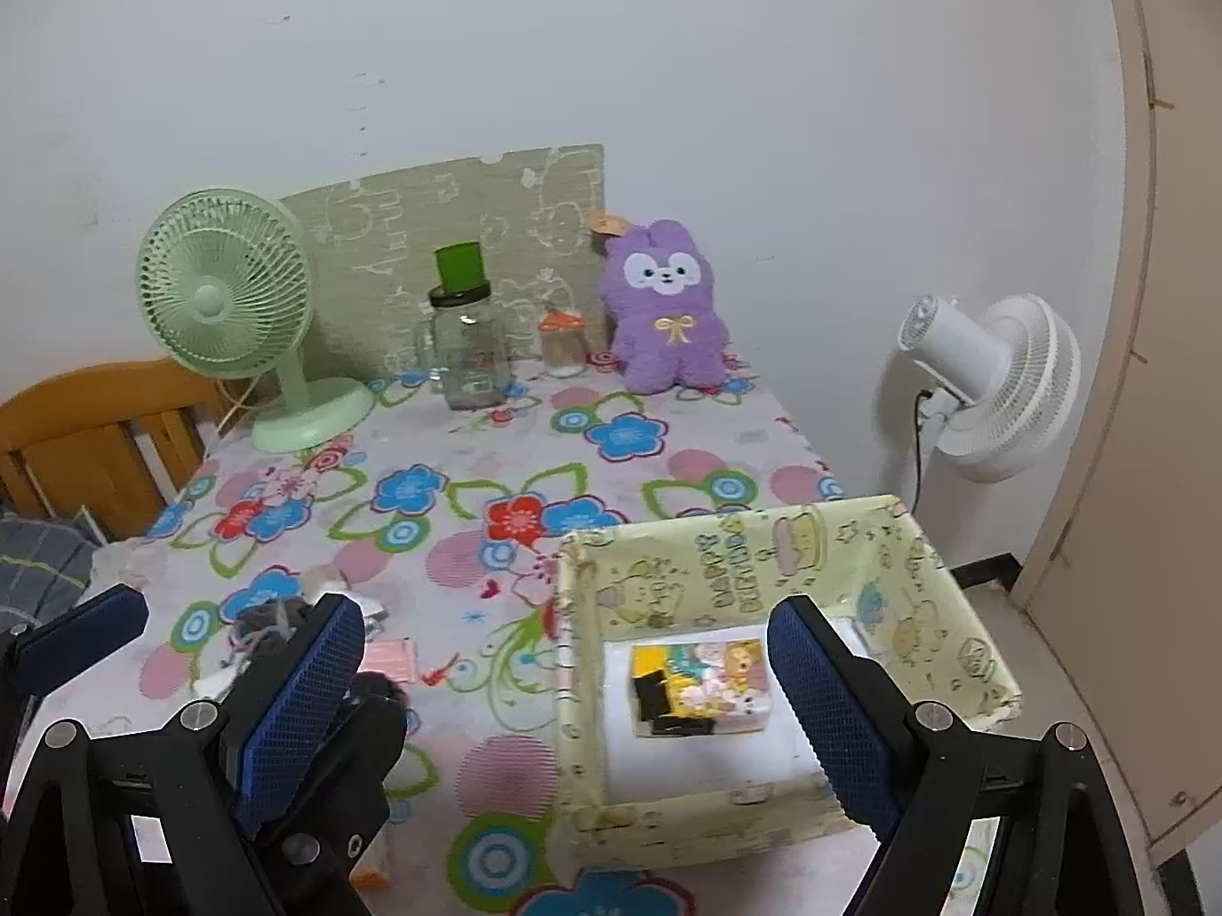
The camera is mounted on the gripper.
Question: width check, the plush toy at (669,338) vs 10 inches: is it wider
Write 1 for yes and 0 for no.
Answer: 0

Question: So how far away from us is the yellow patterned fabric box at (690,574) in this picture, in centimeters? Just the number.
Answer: 29

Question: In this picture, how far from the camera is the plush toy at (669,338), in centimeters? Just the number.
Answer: 60

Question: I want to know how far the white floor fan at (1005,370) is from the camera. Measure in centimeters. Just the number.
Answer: 56

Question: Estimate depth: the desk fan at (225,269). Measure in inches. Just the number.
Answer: 17

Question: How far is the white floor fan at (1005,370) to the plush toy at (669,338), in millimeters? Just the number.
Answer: 482

